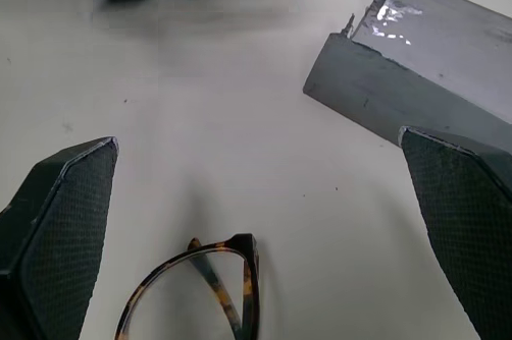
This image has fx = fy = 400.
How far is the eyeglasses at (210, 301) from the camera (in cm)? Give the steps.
Physical span ≈ 4.5 cm
Endpoints: (128, 301), (259, 301)
Apparent span = 259 - 128 = 131 px
Distance from the camera = focal length × physical span / apparent span = 400 × 4.5 / 131 = 13.7 cm
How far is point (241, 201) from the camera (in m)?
0.165
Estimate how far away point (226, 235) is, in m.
0.154
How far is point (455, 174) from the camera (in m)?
0.079
